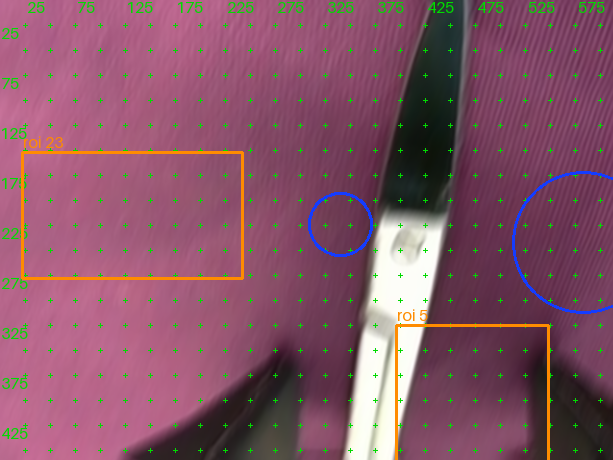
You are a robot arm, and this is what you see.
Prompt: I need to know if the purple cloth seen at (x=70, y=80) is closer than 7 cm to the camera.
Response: no

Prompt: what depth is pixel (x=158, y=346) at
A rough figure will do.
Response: 15 cm

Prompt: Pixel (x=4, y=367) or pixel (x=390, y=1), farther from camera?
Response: pixel (x=4, y=367)

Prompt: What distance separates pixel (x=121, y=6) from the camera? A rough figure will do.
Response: 11 cm

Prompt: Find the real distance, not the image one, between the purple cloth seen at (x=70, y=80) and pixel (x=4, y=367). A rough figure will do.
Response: 6 cm

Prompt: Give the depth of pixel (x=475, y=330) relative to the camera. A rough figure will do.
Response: 14 cm

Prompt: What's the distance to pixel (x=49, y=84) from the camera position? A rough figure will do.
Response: 11 cm

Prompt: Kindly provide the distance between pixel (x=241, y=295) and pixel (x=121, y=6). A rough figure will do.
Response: 5 cm

